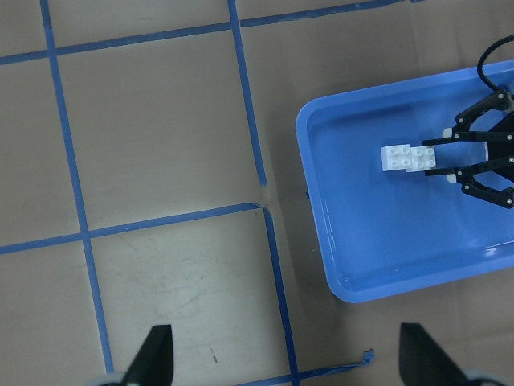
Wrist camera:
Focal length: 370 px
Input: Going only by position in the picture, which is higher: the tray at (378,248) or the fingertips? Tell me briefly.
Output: In the picture, the tray at (378,248) appears higher than the fingertips.
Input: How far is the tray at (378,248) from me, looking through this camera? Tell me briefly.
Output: 20 inches.
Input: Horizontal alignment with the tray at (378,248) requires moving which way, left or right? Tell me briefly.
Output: Right, no doubt.
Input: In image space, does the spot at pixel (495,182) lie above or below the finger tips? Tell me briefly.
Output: In the photo, the spot at pixel (495,182) is above the finger tips.
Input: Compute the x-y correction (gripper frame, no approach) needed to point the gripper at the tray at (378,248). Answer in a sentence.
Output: Go 6 inches right and 2 inches down.
